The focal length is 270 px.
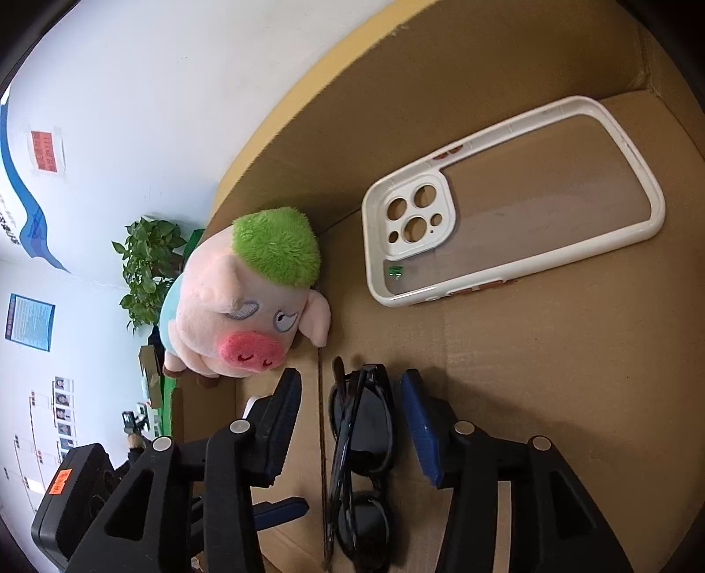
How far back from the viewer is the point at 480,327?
0.344 feet

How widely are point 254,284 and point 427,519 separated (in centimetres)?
15.1

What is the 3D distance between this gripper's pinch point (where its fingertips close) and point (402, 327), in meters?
0.037

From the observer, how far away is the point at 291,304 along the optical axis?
15.4 cm

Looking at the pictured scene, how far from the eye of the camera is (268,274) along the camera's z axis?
13.8 centimetres

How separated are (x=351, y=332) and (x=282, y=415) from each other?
7.9cm

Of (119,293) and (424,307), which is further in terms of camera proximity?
(119,293)

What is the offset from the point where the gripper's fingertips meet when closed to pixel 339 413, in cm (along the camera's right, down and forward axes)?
(-0.6, 1.8, 0.1)

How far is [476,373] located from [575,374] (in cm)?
4.4

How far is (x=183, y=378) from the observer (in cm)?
24.1

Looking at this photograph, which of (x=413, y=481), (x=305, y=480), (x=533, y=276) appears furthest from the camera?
(x=305, y=480)

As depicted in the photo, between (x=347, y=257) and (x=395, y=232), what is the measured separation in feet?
0.142

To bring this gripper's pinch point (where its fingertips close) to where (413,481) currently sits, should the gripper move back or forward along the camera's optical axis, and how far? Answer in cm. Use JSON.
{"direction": "back", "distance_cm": 1.9}

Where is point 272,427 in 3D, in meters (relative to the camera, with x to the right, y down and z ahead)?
(-0.025, 0.040, 0.080)

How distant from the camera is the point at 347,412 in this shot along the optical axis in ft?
0.396

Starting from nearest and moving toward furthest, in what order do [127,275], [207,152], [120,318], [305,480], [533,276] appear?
[533,276] < [305,480] < [207,152] < [127,275] < [120,318]

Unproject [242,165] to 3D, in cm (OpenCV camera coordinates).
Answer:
(-23.8, -31.0, 51.3)

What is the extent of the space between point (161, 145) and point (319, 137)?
28.25 inches

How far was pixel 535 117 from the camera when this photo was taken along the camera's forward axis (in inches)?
3.23

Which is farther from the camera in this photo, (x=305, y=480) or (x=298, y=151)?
(x=305, y=480)

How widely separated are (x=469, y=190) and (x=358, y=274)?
0.269 feet

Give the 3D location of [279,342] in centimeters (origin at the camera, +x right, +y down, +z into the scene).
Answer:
(-4.1, 2.2, 15.3)

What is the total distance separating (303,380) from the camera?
0.184m

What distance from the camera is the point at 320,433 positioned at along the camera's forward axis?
0.163 m

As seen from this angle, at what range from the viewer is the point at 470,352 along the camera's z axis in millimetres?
106

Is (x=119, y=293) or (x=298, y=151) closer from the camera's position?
(x=298, y=151)

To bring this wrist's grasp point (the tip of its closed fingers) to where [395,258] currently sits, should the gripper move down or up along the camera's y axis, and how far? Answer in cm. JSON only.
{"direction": "up", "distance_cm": 6.0}
